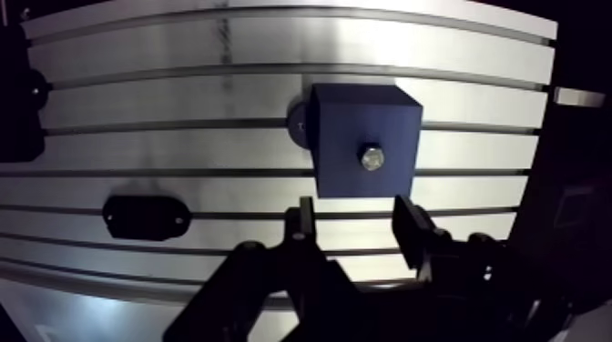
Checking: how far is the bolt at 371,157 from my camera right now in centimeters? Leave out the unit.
24.2
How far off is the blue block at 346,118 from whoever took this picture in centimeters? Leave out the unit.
23.7
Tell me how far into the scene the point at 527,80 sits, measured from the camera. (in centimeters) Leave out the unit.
28.6
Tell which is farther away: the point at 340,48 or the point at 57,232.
point at 57,232
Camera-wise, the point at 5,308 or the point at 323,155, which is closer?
point at 323,155
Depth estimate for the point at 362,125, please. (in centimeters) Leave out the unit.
23.9
